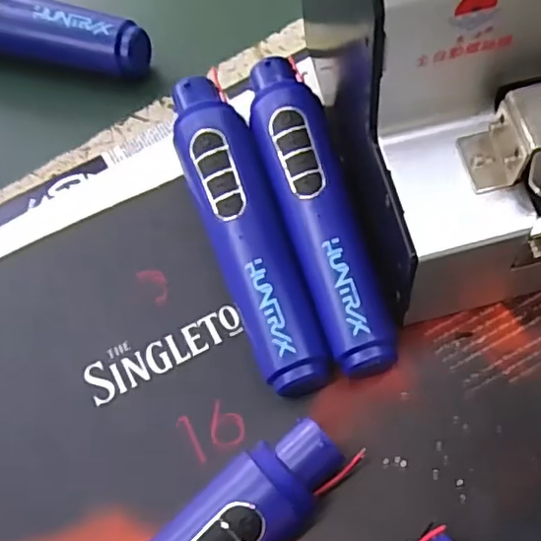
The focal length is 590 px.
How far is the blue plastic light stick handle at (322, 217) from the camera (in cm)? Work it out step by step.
Endpoints: (266, 57), (373, 373)
Real size: about 16.8 cm
Size in pixels = sqrt((373 - 266)^2 + (373 - 57)^2) = 334 px
Depth = focal length * real size / size in pixels = 590 * 16.8 / 334 = 29.7 cm
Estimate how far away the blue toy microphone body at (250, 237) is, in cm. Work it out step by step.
Endpoints: (190, 78), (302, 394)
Real size: about 16.9 cm
Size in pixels = sqrt((302 - 190)^2 + (394 - 78)^2) = 335 px
Depth = focal length * real size / size in pixels = 590 * 16.9 / 335 = 29.8 cm
